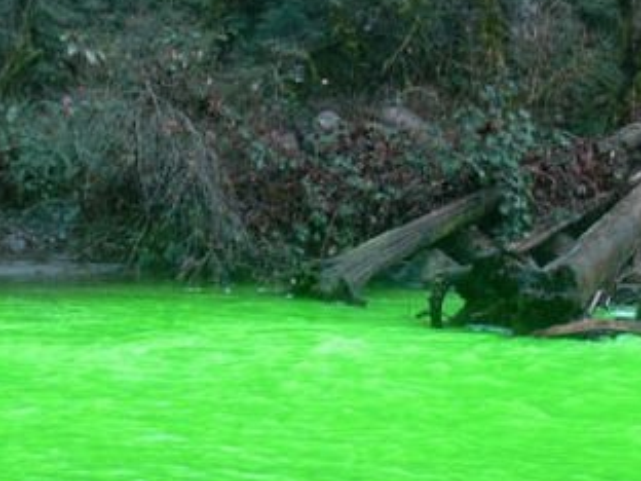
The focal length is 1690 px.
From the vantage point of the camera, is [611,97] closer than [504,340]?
No

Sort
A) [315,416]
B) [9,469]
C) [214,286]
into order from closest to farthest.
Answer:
[9,469], [315,416], [214,286]

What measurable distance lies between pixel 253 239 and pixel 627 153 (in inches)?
139

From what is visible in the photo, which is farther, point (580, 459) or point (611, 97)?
point (611, 97)

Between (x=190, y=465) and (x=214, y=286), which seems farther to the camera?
(x=214, y=286)

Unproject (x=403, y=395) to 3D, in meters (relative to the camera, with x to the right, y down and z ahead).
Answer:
(0.37, 0.69, 7.51)

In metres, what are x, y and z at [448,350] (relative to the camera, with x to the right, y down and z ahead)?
(0.69, 0.59, 9.09)

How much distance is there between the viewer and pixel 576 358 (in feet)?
28.8

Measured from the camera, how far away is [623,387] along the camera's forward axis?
7.83m

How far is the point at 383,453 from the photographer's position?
6118 millimetres

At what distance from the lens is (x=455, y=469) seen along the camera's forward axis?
583cm

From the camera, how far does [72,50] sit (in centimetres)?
1504

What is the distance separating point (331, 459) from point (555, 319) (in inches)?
164

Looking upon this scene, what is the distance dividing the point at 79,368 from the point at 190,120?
238 inches

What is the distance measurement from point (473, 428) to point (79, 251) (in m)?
8.79

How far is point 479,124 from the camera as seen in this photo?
1411cm

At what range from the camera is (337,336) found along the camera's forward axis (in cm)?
972

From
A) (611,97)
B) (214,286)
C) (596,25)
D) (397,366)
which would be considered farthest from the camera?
(596,25)

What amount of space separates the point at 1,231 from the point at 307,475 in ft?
34.0

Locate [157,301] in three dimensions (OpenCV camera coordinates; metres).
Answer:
(-1.18, 0.44, 12.15)

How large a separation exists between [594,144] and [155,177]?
3.97 m

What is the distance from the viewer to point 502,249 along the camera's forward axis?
10.7 metres

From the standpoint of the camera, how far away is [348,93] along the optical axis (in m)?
18.7
